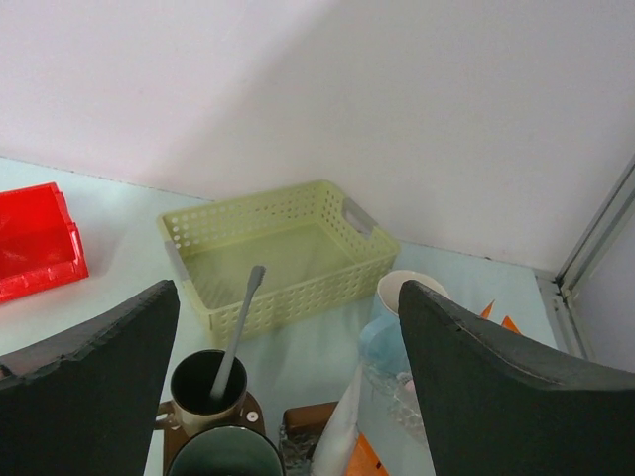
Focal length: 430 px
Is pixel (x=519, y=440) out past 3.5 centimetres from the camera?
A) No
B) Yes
B
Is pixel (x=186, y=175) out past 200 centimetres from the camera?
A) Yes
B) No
B
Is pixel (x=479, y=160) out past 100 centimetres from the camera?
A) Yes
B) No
B
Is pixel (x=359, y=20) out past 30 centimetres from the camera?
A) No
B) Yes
B
